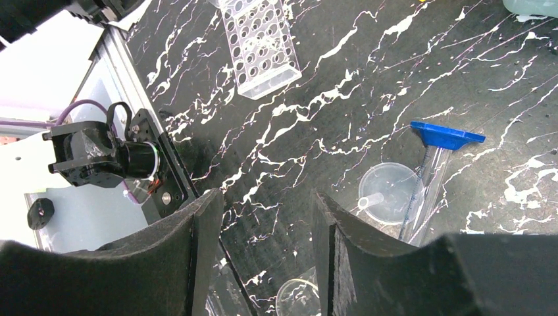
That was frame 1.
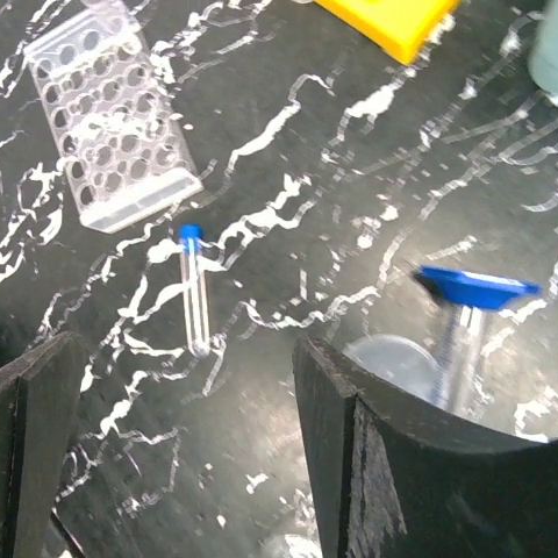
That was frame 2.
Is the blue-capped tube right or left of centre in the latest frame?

left

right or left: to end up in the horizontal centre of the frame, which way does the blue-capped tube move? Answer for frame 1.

left

